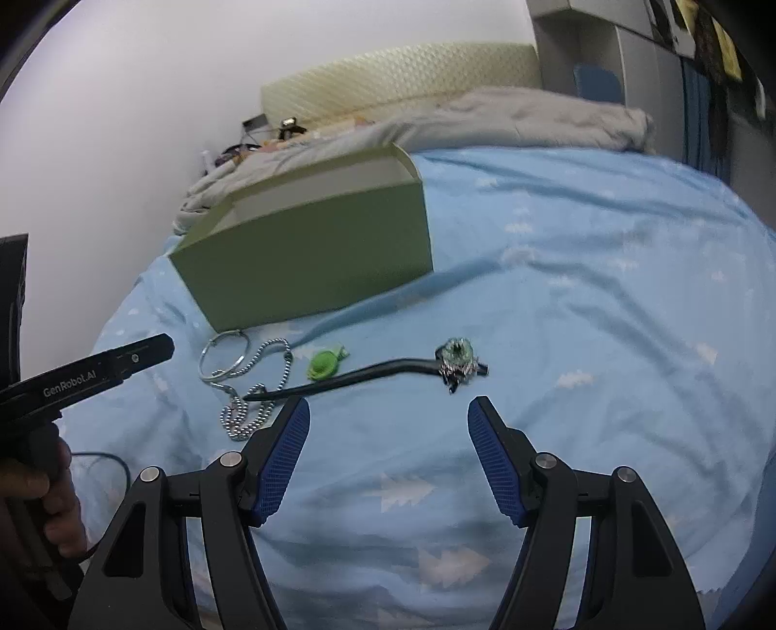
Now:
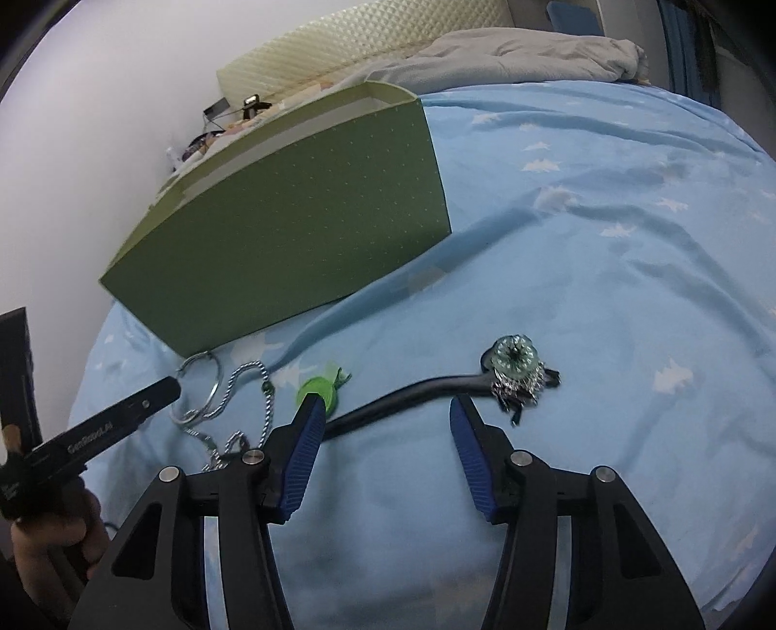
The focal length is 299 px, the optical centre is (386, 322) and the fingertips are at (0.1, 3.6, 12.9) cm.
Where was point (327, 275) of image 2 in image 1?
[341, 288]
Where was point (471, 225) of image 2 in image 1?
[450, 267]
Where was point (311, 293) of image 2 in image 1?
[326, 300]
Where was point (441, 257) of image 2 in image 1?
[423, 287]
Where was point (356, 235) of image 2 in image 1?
[366, 264]
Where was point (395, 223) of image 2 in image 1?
[393, 261]
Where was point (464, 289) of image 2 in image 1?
[436, 310]
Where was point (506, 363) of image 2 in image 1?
[450, 354]
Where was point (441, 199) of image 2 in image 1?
[428, 249]
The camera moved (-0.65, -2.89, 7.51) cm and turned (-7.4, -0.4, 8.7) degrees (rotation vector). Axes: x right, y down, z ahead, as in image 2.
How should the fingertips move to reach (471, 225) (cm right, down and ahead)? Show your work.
Same point in image 1: (450, 267)
Lens distortion: too large to triangulate
Depth ≈ 18.0 cm
Right of the camera ≈ 5.5 cm
Down from the camera ≈ -6.3 cm
Offset = (right, down, depth) - fingertips = (5.5, -6.3, 18.0) - (0.1, 3.6, 12.9) = (5.4, -9.9, 5.1) cm
Between the fingers? no
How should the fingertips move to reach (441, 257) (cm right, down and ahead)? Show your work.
Same point in image 1: (423, 287)
Lens distortion: small
Without the rotation = (423, 287) rotated by (7.4, 0.4, -8.7) degrees = (417, 242)
Disparity in x = 417 - 441 = -24 px
Pixels from centre = 417 - 386 = 31 px
Depth = (focal length * move right - pixels from centre * move ahead) / disparity = (299 * (-0.65) - 31 * 7.51) / (-24) = (-194.35 - 232.81) / (-24) = -427.16 / (-24) = 17.8 cm
Right of the camera ≈ 3.4 cm
Down from the camera ≈ -4.0 cm
Offset = (right, down, depth) - fingertips = (3.4, -4.0, 17.8) - (0.1, 3.6, 12.9) = (3.3, -7.6, 4.9) cm
Between the fingers? no
